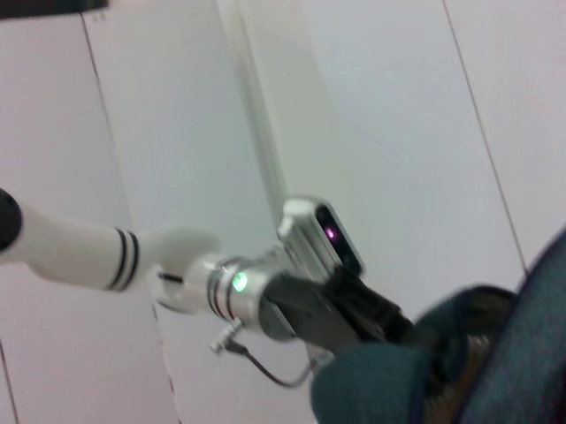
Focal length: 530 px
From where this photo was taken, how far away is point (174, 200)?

Approximately 1412mm.

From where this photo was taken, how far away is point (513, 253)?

Approximately 683mm.

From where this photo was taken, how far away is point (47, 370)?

Approximately 1336mm.

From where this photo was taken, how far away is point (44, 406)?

Approximately 1318mm.

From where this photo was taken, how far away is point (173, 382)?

Approximately 1392mm.

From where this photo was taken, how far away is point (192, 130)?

Approximately 1424mm.

